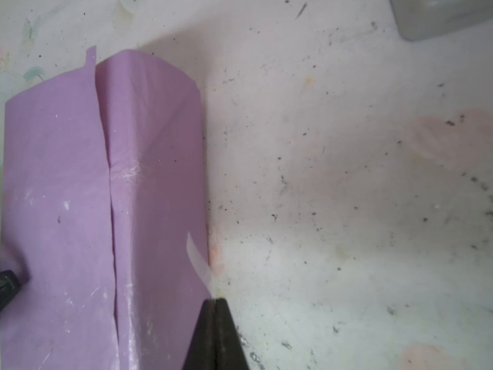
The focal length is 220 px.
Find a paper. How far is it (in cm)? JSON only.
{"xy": [60, 182], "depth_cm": 13.7}
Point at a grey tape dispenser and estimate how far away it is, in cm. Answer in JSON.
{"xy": [448, 7], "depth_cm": 11.3}
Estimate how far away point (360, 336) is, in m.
0.137
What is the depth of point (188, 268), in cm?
15.2
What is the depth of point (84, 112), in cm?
12.9
